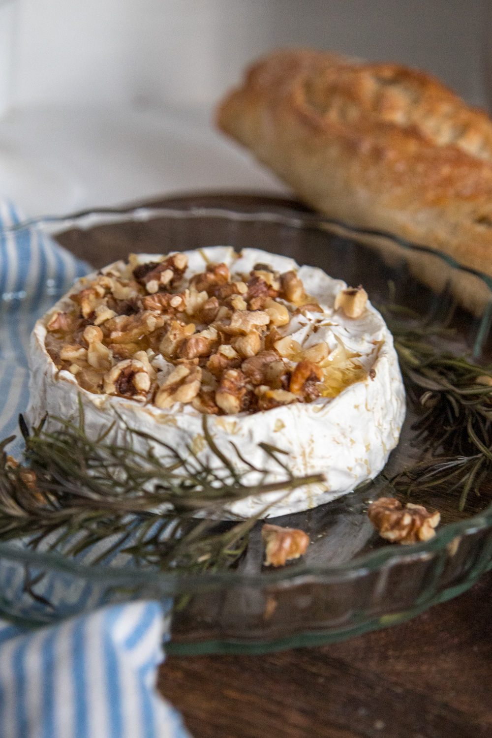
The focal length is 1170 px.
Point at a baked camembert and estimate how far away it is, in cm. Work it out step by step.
Pixel: (229, 361)
Endpoints: (37, 323), (403, 400)
Size in pixels = sqrt((403 - 37)^2 + (400 - 323)^2) = 374 px
True size: about 11.1 cm
Depth = focal length * true size / size in pixels = 1170 * 11.1 / 374 = 34.7 cm
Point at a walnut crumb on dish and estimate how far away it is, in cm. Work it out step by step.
Pixel: (403, 521)
Endpoints: (367, 512), (434, 528)
Size in pixels = sqrt((434 - 367)^2 + (528 - 512)^2) = 69 px
True size: about 1.9 cm
Depth = focal length * true size / size in pixels = 1170 * 1.9 / 69 = 32.2 cm
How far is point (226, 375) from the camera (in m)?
0.333
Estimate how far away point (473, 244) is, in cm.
45.5
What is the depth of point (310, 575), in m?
0.293
